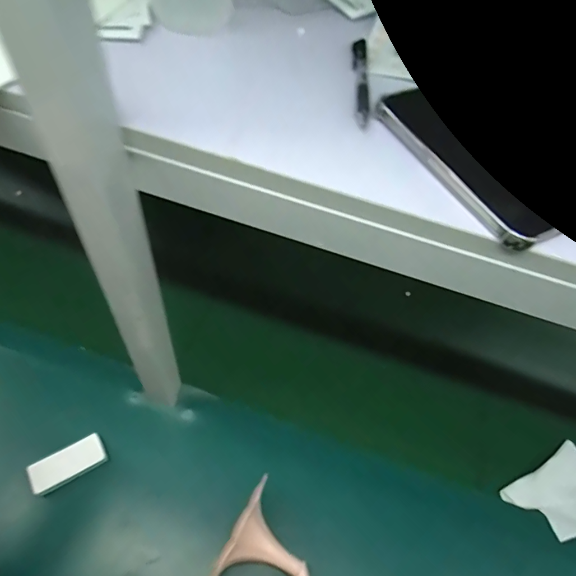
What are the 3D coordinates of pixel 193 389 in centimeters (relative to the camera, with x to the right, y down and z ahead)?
(-14.7, 15.8, 65.6)

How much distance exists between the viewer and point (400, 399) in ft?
2.376

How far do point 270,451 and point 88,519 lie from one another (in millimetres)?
277

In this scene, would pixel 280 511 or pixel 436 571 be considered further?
pixel 280 511

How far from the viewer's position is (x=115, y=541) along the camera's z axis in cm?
57.8

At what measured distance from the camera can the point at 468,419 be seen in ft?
2.281

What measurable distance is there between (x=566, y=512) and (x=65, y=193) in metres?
0.761

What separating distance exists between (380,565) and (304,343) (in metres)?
0.345

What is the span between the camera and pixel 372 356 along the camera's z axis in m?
0.741

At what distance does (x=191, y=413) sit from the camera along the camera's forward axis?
65.0 centimetres

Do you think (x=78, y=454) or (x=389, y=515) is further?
(x=389, y=515)

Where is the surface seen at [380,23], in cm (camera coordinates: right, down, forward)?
(9.4, -27.1, 43.2)

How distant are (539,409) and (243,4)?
710 mm

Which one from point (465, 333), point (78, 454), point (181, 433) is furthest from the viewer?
point (465, 333)

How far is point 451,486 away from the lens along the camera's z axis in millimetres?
653

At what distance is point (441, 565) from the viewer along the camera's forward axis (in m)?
0.595

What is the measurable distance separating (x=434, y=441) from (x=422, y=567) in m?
0.180

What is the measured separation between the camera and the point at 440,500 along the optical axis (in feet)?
2.120

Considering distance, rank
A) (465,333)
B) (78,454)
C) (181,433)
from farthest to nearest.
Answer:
(465,333)
(181,433)
(78,454)

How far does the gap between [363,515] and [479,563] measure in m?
0.166

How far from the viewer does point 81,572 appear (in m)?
0.554

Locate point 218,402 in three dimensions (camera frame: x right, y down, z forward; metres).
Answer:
(-0.111, 0.184, 0.677)

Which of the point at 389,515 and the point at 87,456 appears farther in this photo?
the point at 389,515
